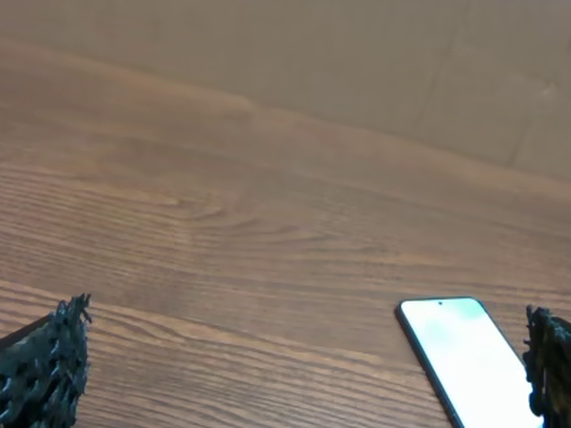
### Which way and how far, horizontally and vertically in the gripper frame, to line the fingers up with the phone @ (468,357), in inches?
You'd move 4.3 in right and 7.2 in down.

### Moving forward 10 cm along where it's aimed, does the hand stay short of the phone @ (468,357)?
Yes

